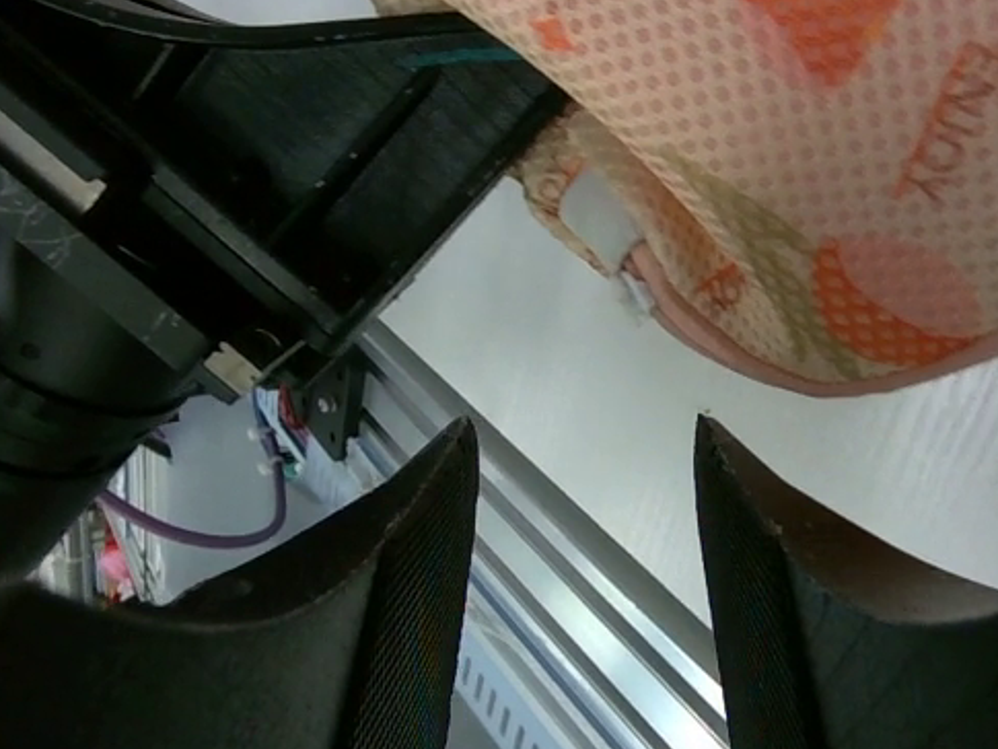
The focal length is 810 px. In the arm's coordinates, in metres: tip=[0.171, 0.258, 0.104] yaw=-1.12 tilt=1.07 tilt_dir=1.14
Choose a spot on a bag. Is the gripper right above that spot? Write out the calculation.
Bag: pixel (867, 97)
Spot straight below the gripper: (856, 374)
Gap right in the image ≈ 0.051 m
Gap up in the image ≈ 0.057 m
Image right, in the arm's axes = (cos(yaw), sin(yaw)) = (cos(-1.12), sin(-1.12)) = (0.436, -0.900)
Image up, in the arm's axes = (-sin(yaw), cos(yaw)) = (0.900, 0.436)
Move = gap right × image right + gap up × image up = 0.051 × (0.436, -0.900) + 0.057 × (0.900, 0.436) = (0.074, -0.021) m
Target = tip + move = (0.171, 0.258) + (0.074, -0.021) = (0.245, 0.237) m
Distance to move = √(0.074² + (-0.021)²) = 0.077 m
Lined up (within 0.02 m)? 0.077 ≥ 0.02, so no
